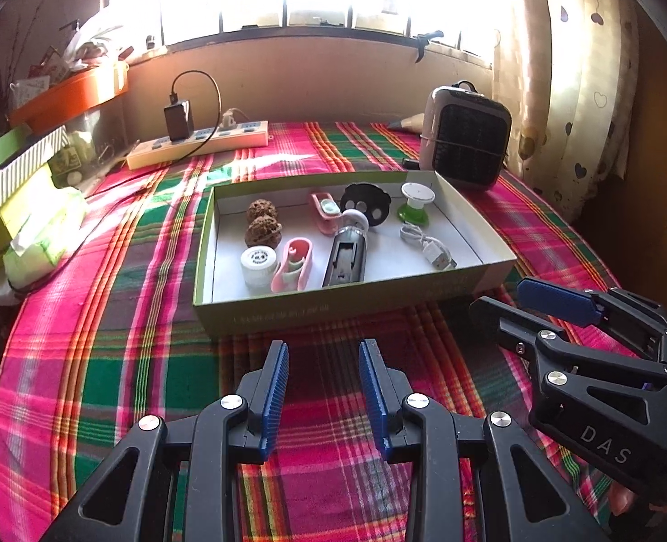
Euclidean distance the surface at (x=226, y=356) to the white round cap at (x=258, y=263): 6.8 centimeters.
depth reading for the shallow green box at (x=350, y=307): 17.4 centimeters.
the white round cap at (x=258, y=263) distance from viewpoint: 19.2 centimeters.
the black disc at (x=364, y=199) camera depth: 25.4 centimeters.
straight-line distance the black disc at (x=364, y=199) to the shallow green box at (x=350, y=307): 12.1 centimeters.
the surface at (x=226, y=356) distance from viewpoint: 16.1 centimeters.
